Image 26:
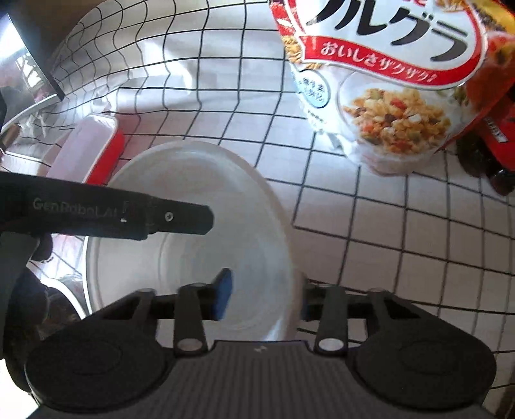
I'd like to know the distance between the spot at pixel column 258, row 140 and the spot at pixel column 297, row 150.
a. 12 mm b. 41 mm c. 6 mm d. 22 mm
b
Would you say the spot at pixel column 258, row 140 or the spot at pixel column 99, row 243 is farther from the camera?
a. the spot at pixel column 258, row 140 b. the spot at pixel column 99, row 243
a
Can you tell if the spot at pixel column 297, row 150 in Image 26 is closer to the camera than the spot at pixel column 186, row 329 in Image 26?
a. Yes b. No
b
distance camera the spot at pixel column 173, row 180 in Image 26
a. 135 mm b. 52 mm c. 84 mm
a
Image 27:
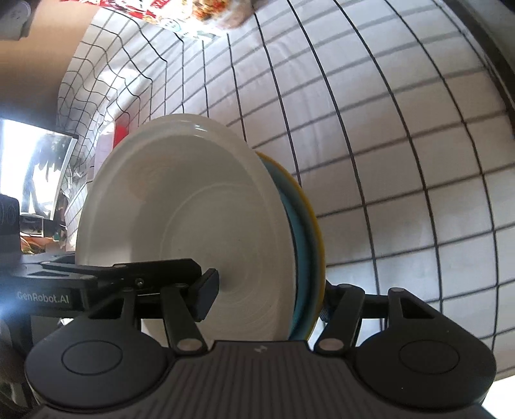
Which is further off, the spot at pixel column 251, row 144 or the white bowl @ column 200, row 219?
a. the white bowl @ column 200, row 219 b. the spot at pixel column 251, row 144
b
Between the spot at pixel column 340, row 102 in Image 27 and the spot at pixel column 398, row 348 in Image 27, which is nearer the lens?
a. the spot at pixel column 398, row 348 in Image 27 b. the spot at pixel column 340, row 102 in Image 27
a
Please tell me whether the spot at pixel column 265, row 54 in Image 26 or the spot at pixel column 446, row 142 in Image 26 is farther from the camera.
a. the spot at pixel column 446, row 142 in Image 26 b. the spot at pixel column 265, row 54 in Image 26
b
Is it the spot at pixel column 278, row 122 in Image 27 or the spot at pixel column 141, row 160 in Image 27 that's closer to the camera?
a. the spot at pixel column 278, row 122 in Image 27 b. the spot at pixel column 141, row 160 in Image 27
b
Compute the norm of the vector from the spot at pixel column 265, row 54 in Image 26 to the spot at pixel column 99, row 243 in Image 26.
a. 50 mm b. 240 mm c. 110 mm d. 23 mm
b
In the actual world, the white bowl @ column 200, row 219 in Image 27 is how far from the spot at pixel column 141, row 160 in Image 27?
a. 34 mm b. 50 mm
b
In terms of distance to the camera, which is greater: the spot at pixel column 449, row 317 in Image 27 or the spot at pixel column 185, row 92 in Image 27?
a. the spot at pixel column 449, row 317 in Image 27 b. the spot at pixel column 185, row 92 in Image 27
b
